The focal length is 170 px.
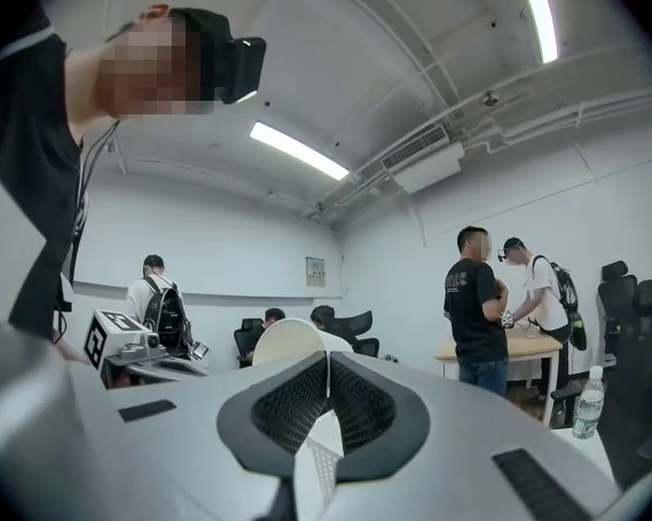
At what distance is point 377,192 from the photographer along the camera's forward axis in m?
2.918

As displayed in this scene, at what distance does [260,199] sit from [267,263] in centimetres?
114.2

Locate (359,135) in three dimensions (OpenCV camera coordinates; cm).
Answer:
(45.1, -174.2, 210.4)

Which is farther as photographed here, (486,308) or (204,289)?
(204,289)

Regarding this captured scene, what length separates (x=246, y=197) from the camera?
8.999 feet

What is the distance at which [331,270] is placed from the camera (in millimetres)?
3585

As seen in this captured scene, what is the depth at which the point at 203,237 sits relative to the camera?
2.180 metres

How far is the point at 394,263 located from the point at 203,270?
291.6cm

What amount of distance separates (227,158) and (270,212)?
3.768ft

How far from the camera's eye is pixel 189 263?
199.3cm

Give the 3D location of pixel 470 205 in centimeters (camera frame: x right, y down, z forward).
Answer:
(199.6, -78.2, 193.9)

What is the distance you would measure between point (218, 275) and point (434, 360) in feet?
10.848

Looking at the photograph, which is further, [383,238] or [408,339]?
[383,238]

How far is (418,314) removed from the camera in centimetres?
234.9

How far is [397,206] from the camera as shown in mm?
2878

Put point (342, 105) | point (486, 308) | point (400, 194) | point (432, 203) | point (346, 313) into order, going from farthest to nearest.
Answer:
point (346, 313) → point (400, 194) → point (432, 203) → point (342, 105) → point (486, 308)

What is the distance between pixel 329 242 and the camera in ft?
12.283

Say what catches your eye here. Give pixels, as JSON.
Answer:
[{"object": "cup", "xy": [289, 339]}, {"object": "water bottle", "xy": [591, 402]}]
